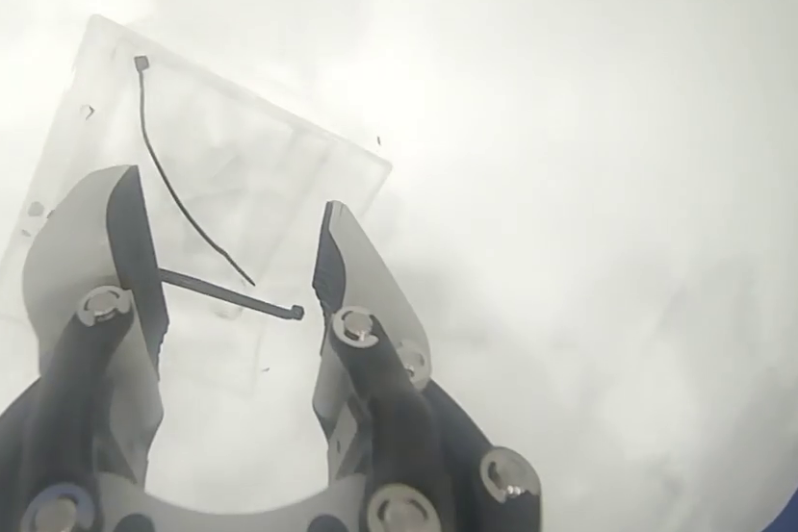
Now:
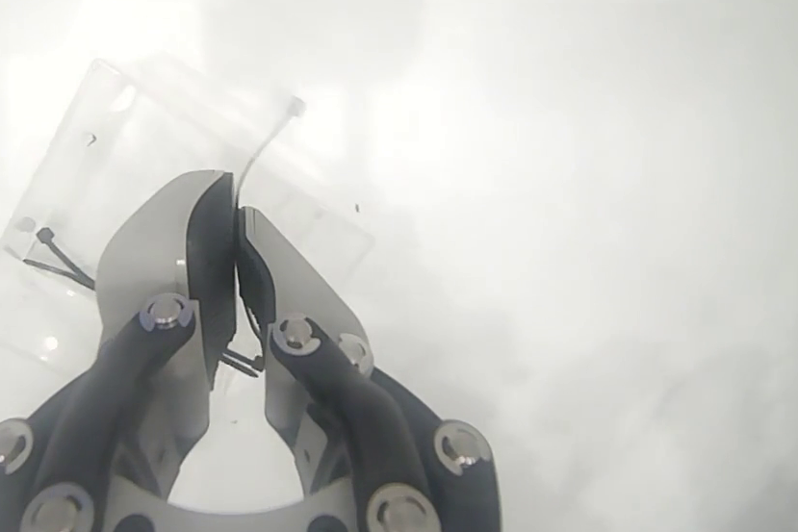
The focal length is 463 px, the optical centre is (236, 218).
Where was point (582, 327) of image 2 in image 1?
[590, 244]
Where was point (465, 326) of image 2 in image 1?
[482, 252]
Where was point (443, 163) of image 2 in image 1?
[456, 88]
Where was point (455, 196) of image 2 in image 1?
[469, 122]
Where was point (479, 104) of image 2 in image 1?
[489, 27]
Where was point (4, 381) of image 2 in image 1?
[29, 350]
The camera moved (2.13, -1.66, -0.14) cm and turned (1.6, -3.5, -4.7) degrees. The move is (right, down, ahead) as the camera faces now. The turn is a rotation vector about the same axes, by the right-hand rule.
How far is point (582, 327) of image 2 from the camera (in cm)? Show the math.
In image 1: (590, 244)
Lens distortion: too large to triangulate
Depth ≈ 19.9 cm
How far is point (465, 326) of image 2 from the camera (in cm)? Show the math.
In image 1: (482, 252)
Lens distortion: small
With the camera's turn undone = (482, 252) rotated by (-1.6, 3.5, 4.7) degrees = (516, 288)
Shift in x = 516 - 465 = 51 px
Pixels from centre = 516 - 236 = 280 px
Depth = (focal length × move right - pixels from centre × move ahead) / shift = (463 × 2.13 - 280 × (-0.14)) / 51 = (986.19 - (-39.2)) / 51 = 1025.39 / 51 = 20.1 cm
